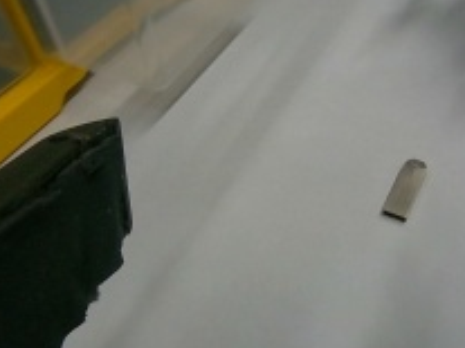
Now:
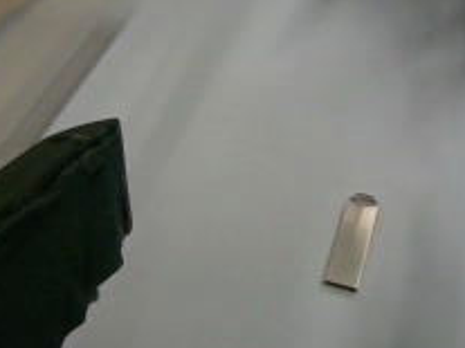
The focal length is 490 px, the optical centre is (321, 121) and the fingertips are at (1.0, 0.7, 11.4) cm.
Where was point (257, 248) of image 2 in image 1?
[335, 185]
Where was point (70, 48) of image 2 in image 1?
[211, 35]
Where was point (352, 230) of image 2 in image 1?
[406, 182]
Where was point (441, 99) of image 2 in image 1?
out of view
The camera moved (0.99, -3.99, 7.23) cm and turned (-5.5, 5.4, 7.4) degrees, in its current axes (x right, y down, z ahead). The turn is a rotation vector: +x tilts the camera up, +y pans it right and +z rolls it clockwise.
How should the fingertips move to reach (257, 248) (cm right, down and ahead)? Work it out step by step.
Same point in image 1: (335, 185)
Lens distortion: small
Corrected for the turn = (335, 185) rotated by (5.5, -5.4, -7.4) degrees = (294, 138)
Disparity in y = 138 - 248 = -110 px
Pixels from centre = 138 - 121 = 17 px
Depth = (focal length · move down - pixels from centre · move ahead) / disparity = (490 · (-3.99) - 17 · 7.23) / (-110) = (-1955.1 - 122.91) / (-110) = -2078.01 / (-110) = 18.9 cm
Right of the camera = (x - centre x) · depth / focal length = (257 - 321) · 18.9 / 490 = -2.5 cm
Down from the camera = (y - centre y) · depth / focal length = (248 - 121) · 18.9 / 490 = 4.9 cm
From the fingertips = (right, down, depth) - fingertips = (-2.5, 4.9, 18.9) - (1.0, 0.7, 11.4) = (-3.5, 4.2, 7.5) cm
Between the fingers? no
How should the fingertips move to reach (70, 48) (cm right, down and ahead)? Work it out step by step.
Same point in image 1: (211, 35)
Lens distortion: small
Corrected for the turn = (211, 35) rotated by (5.5, -5.4, -7.4) degrees = (145, 1)
Disparity in x = 145 - 70 = 75 px
Pixels from centre = 145 - 321 = -176 px
Depth = (focal length · move right - pixels from centre · move ahead) / disparity = (490 · 0.99 - (-176) · 7.23) / 75 = (485.1 - (-1272.48)) / 75 = 1757.58 / 75 = 23.4 cm
Right of the camera = (x - centre x) · depth / focal length = (70 - 321) · 23.4 / 490 = -12.0 cm
Down from the camera = (y - centre y) · depth / focal length = (48 - 121) · 23.4 / 490 = -3.5 cm
From the fingertips = (right, down, depth) - fingertips = (-12.0, -3.5, 23.4) - (1.0, 0.7, 11.4) = (-13.0, -4.2, 12.0) cm
Between the fingers? no
